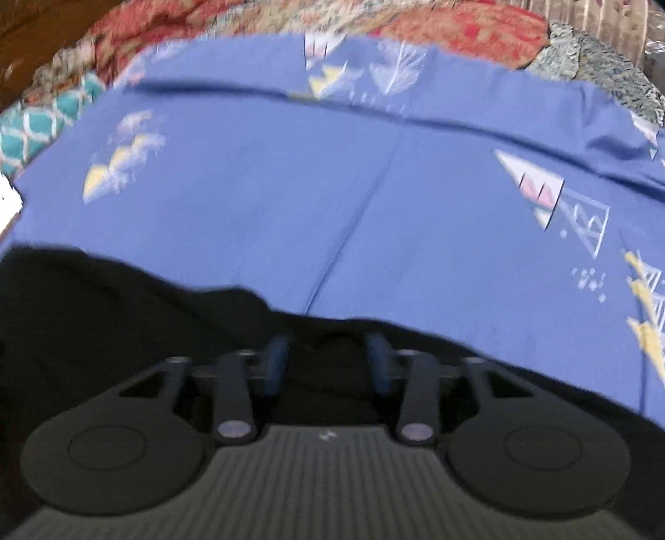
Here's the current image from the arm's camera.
the blue sheet at 374,199 z-depth (centimetres) = 30.5
camera range to point 473,50 (centimetres) = 38.4
point 206,472 z distance from camera (centimetres) = 4.3
point 566,190 distance from viewpoint (centimetres) = 28.4
depth reading for point 446,321 (centimetres) = 21.1
